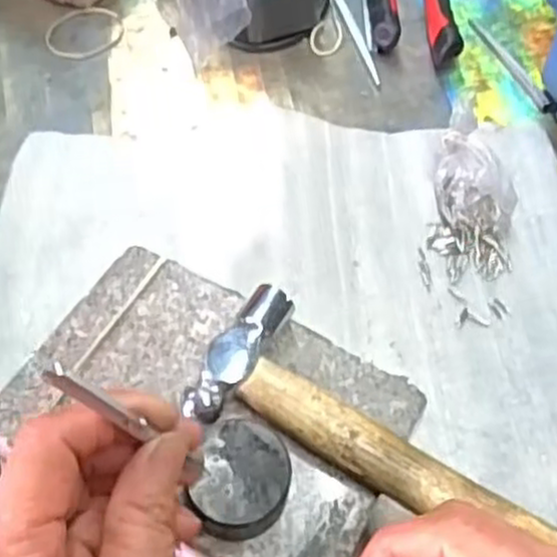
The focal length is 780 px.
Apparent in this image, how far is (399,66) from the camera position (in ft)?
1.674

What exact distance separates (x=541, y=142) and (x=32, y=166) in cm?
30.5

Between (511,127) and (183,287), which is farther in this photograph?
(511,127)

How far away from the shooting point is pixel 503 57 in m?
0.518

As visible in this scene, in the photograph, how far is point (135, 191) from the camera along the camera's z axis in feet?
1.441

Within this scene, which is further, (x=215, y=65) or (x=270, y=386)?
(x=215, y=65)

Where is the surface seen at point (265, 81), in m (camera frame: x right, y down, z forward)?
(-0.008, -0.126, 0.493)

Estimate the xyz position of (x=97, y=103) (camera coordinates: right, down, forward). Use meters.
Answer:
(-0.113, -0.109, 0.482)

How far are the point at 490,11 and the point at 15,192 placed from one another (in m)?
0.349

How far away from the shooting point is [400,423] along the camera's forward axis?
12.46 inches

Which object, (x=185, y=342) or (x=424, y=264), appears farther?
(x=424, y=264)

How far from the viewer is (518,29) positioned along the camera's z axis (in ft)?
1.751

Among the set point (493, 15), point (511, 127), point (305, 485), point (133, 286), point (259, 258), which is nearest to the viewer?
point (305, 485)

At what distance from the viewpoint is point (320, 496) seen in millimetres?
301

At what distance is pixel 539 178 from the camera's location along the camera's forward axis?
46.3cm

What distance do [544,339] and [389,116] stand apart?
0.560 ft

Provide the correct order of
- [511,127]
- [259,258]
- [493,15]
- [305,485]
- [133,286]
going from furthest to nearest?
[493,15], [511,127], [259,258], [133,286], [305,485]

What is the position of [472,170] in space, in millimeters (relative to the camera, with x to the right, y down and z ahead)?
(110, -61, 435)

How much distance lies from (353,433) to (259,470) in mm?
39

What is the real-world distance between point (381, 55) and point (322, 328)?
21.4 centimetres

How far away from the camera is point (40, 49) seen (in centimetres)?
49.8

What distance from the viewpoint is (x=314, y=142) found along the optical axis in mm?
445

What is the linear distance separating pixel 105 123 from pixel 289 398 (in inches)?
9.69
